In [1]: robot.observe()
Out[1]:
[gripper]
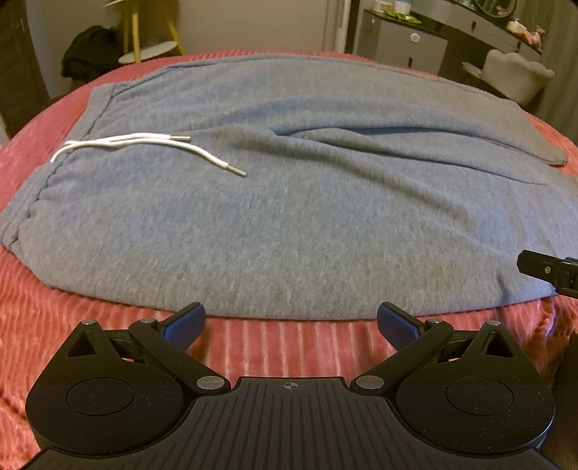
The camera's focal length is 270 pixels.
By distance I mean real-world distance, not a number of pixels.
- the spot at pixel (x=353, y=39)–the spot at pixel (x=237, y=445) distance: 198.6 centimetres
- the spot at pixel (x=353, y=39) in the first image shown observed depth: 138.5 centimetres
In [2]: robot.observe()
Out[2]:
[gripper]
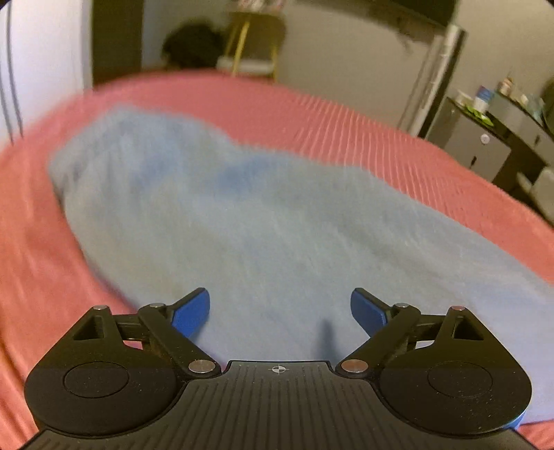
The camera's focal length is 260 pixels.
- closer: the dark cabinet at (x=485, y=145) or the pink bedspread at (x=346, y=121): the pink bedspread
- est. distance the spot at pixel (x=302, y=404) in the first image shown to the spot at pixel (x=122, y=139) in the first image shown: 30.5 centimetres
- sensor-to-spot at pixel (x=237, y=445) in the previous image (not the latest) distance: 4.2 centimetres
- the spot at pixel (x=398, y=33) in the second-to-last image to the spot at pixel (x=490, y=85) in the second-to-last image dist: 69.1 centimetres
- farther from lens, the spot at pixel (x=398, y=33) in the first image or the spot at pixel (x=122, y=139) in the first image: the spot at pixel (x=398, y=33) in the first image
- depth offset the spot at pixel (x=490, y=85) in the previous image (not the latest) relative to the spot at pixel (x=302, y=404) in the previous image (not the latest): 110.5 centimetres
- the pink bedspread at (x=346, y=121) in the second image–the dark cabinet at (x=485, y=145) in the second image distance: 139.5 centimetres
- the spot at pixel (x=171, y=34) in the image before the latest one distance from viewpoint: 141.3 centimetres
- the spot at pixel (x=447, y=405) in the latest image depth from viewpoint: 3.9 centimetres
